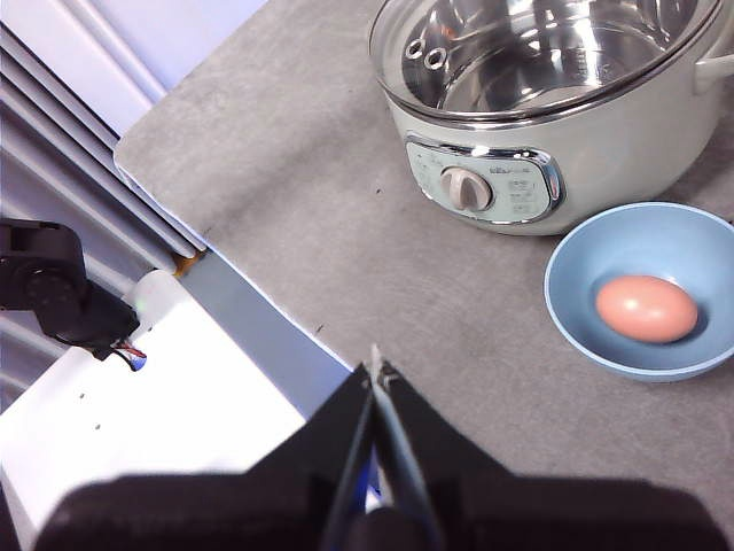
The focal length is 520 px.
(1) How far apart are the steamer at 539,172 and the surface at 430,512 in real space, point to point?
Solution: 29.1 cm.
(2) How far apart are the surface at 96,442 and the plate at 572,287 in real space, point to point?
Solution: 44.1 cm.
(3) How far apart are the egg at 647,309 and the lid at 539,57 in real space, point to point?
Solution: 25.3 cm.
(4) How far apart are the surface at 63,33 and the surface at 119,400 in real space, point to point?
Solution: 107.7 cm.
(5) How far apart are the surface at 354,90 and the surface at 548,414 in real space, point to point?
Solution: 44.0 cm.
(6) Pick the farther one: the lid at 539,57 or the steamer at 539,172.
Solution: The lid.
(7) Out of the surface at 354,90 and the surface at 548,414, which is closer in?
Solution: The surface at 548,414.
